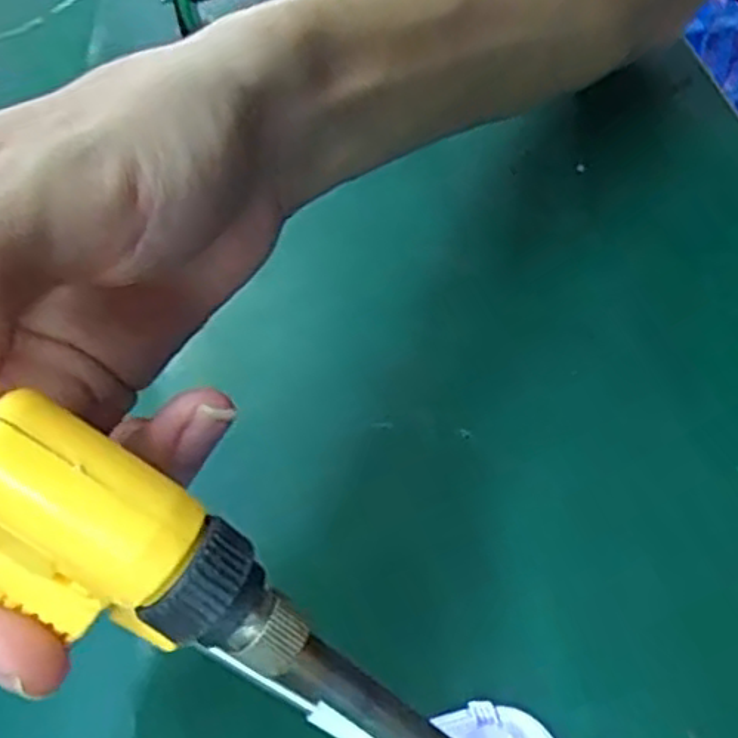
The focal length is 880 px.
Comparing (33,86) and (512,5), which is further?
(33,86)

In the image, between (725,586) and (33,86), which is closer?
(725,586)

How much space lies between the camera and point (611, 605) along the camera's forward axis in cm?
25.2

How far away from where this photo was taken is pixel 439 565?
0.267m

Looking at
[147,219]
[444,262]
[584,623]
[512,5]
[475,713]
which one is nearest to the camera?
[147,219]

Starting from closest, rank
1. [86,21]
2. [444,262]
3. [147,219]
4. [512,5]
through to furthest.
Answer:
1. [147,219]
2. [512,5]
3. [444,262]
4. [86,21]

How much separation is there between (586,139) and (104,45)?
11.24 inches

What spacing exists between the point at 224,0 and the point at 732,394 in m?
0.289

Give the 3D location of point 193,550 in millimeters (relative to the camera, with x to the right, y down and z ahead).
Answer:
(-27, 28, 136)

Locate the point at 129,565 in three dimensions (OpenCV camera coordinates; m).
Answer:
(-0.036, 0.030, 0.133)

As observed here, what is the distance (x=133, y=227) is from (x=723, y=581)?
19.5 cm

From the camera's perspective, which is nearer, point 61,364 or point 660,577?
point 61,364

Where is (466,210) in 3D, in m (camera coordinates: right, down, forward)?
(0.040, -0.064, 0.353)

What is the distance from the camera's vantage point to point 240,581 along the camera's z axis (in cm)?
13.8

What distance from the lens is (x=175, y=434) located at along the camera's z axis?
16.4cm

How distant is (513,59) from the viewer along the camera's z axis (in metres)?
0.290

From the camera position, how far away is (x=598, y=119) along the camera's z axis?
1.237ft

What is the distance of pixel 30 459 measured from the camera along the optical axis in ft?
0.423

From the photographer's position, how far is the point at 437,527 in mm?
273

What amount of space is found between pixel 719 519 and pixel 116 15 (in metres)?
0.399

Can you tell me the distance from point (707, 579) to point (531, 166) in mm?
187

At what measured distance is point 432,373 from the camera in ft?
1.011

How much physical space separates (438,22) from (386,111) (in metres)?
0.035
